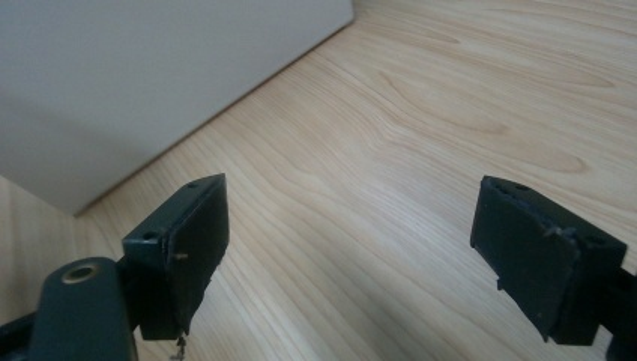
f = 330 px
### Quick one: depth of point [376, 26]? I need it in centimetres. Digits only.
28.1

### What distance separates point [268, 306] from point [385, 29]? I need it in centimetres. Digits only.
23.6

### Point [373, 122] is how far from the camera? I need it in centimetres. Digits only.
21.4

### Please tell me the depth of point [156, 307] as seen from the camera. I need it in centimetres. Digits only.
6.8

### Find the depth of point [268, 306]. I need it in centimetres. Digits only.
15.9

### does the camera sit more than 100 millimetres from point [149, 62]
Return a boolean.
true

